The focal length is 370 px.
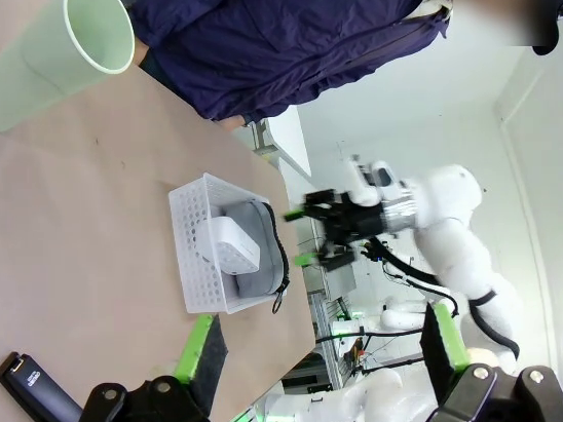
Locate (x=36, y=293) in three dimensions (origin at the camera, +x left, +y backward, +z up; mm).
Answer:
(238, -302, -80)

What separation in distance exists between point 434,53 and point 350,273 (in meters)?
1.868

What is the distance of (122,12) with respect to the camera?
26.6 centimetres

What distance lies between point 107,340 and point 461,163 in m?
3.674

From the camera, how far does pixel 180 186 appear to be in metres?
0.620

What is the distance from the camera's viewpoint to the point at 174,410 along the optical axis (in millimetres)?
98

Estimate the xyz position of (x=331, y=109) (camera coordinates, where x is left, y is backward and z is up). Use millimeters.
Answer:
(-452, -3304, 930)

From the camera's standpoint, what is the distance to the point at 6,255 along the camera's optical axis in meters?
0.277

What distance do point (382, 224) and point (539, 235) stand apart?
321.7 centimetres

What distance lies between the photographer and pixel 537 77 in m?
2.391

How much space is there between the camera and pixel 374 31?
2.003ft

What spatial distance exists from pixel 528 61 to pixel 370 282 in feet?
8.046

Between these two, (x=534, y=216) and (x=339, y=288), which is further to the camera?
(x=534, y=216)

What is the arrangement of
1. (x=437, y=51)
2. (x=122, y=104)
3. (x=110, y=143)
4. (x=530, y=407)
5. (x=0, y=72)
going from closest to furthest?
(x=530, y=407)
(x=0, y=72)
(x=110, y=143)
(x=122, y=104)
(x=437, y=51)

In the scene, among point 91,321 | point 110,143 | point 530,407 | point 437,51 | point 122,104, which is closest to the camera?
point 530,407

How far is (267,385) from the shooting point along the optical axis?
0.741 m

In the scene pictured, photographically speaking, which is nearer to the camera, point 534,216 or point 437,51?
point 437,51

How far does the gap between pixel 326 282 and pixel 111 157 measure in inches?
68.64

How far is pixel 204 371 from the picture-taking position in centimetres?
12.5

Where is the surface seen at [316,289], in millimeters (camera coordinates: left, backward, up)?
(-221, -2311, -493)

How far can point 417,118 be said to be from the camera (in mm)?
3527

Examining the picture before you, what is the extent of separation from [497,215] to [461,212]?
3.163 metres
